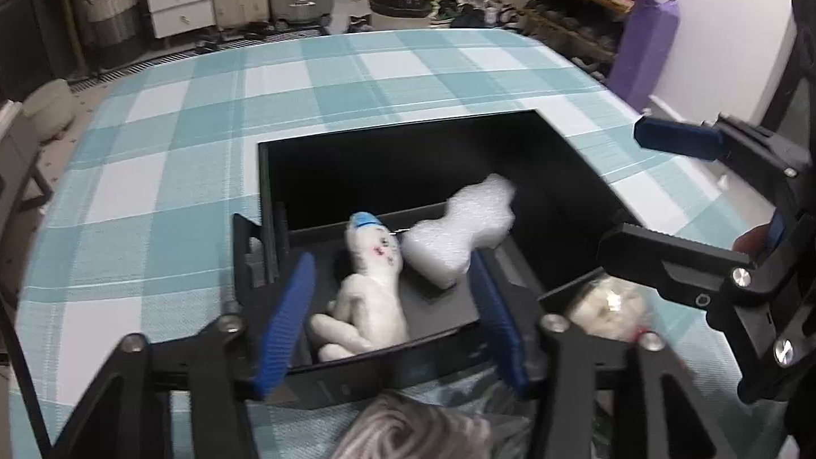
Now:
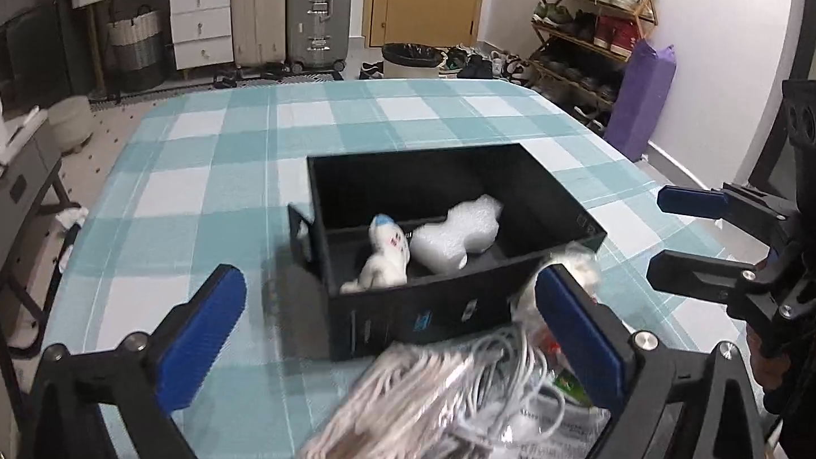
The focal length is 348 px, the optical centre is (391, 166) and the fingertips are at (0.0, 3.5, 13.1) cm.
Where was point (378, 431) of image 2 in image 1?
out of view
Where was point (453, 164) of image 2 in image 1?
[453, 138]
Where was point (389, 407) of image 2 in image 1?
out of view
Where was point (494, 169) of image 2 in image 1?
[504, 141]
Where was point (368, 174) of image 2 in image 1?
[342, 157]
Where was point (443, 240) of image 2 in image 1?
[444, 243]
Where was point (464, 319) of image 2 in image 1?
[473, 356]
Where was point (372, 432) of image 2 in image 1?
out of view
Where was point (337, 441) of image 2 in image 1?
out of view
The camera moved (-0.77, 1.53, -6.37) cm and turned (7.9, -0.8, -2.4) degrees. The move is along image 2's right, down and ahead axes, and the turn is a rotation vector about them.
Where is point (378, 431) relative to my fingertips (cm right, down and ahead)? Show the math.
Match in image 1: out of view, so can't triangulate
Depth by eye: about 11.7 cm
Right of the camera: about -0.6 cm
Down from the camera: about 11.4 cm
From the fingertips = (right, down, depth) - fingertips = (-0.6, 11.4, 11.7) - (0.0, 3.5, 13.1) = (-0.6, 7.9, -1.4) cm
Would the fingertips close on that exact spot? no
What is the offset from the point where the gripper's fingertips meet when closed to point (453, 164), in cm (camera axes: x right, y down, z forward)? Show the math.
Match in image 1: (453, 138)
Lens distortion: small
With the camera's turn undone = (453, 138) rotated by (-7.9, 0.8, 2.4) degrees = (458, 189)
Parallax in y = 189 - 164 = 25 px
Pixels from centre = 189 - 166 = 23 px
Depth = (focal length * move down - pixels from centre * move ahead) / parallax = (348 * 1.53 - 23 * (-6.37)) / 25 = (532.44 - (-146.51)) / 25 = 678.95 / 25 = 27.2 cm
Right of the camera = (x - centre x) * depth / focal length = (453 - 391) * 27.2 / 348 = 4.8 cm
Down from the camera = (y - centre y) * depth / focal length = (164 - 166) * 27.2 / 348 = -0.2 cm
From the fingertips = (right, down, depth) - fingertips = (4.8, -0.2, 27.2) - (0.0, 3.5, 13.1) = (4.8, -3.7, 14.1) cm
Would the fingertips close on that exact spot? no
